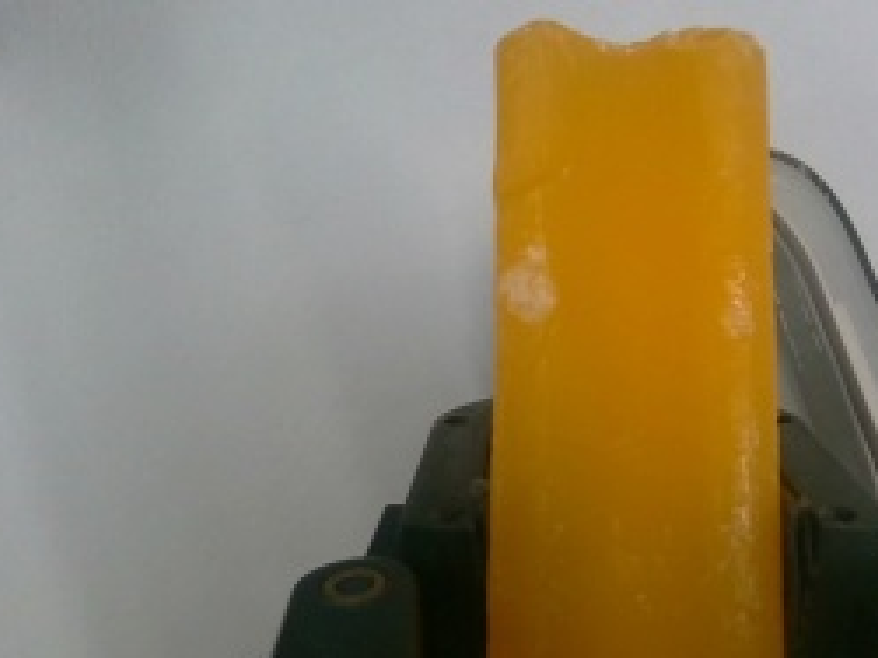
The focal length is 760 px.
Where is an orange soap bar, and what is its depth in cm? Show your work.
Pixel: (634, 533)
Edge pixels: (494, 432), (774, 432)
Span in pixels = 774 − 494 = 280 px
Physical span ≈ 2.9 cm
Depth = focal length × physical span / span in pixels = 760 × 2.9 / 280 = 7.9 cm
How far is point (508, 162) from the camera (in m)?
0.081
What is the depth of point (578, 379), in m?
0.077
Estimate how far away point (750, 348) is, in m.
0.077
